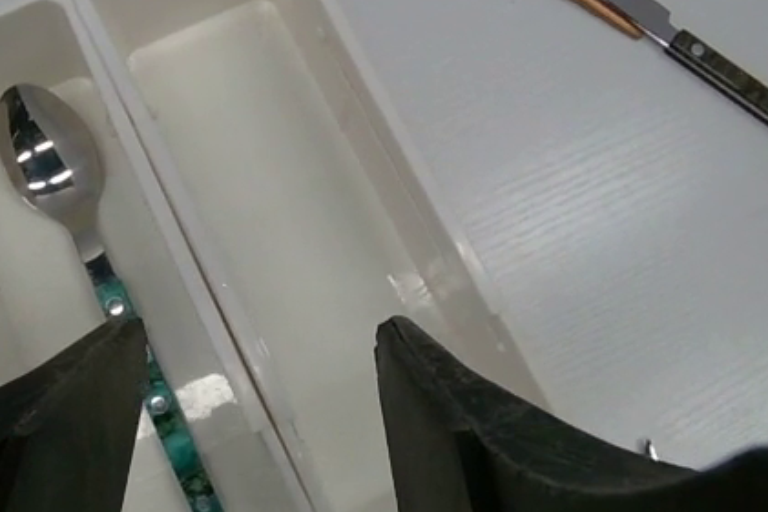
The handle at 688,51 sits 306mm from the gripper's fingertips.
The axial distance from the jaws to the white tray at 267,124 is 178mm.
